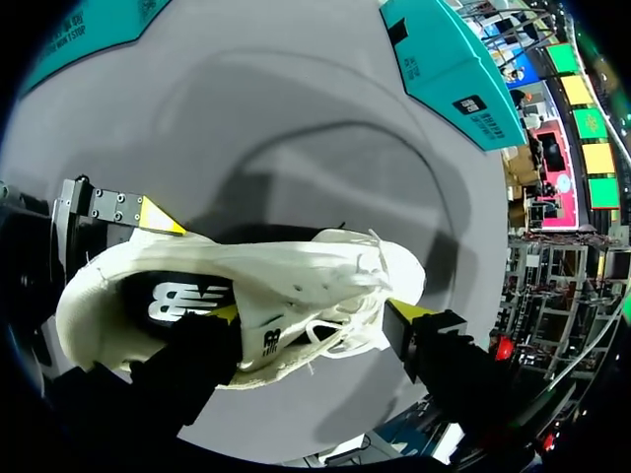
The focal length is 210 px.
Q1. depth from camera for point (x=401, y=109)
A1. Around 260 mm.

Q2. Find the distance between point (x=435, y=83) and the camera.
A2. Depth: 222 mm.

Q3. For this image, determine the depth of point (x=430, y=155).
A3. 287 mm or so.

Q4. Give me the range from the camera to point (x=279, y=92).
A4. The camera is 180 mm from point (x=279, y=92).

